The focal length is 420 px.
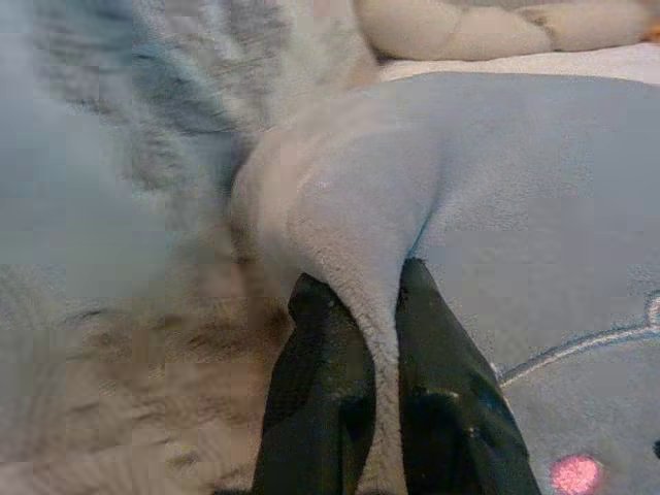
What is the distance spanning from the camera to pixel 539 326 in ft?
0.312

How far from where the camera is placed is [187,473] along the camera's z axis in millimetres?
192

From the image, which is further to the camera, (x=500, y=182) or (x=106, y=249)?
(x=106, y=249)

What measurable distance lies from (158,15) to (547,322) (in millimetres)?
266

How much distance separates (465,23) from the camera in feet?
3.470

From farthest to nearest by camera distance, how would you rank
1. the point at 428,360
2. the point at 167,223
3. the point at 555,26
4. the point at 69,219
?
the point at 555,26
the point at 167,223
the point at 69,219
the point at 428,360

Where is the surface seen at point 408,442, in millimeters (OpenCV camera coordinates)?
(12, 29, 64)

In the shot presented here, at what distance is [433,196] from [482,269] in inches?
0.84

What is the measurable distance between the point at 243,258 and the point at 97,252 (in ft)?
0.382

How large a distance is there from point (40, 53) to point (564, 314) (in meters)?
0.216

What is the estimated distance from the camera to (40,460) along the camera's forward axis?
0.150 m

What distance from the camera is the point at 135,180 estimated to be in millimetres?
214

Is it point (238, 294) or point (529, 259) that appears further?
point (238, 294)

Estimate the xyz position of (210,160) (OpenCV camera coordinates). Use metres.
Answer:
(-0.080, -0.059, 0.275)

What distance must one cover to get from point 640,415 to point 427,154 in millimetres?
73

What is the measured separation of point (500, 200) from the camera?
0.112m

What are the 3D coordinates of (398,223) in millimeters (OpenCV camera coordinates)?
(13, -5, 84)

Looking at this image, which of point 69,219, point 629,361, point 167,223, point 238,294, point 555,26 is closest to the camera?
point 629,361

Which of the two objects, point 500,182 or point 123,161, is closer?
point 500,182

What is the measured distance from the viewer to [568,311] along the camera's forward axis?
0.097 meters

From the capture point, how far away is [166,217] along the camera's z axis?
0.760 feet

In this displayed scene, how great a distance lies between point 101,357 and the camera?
18.0 centimetres

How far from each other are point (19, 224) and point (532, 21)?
1270 mm
